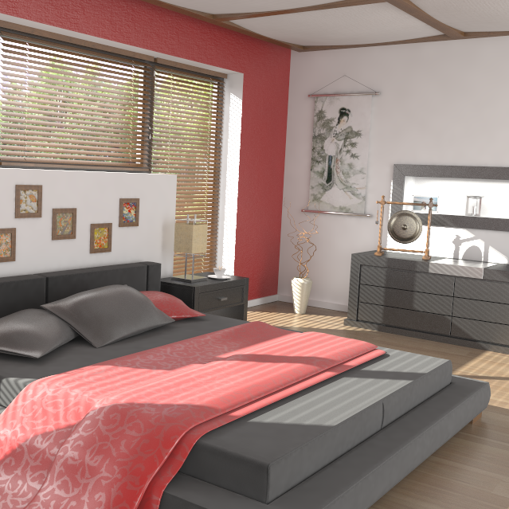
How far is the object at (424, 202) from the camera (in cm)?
615.2
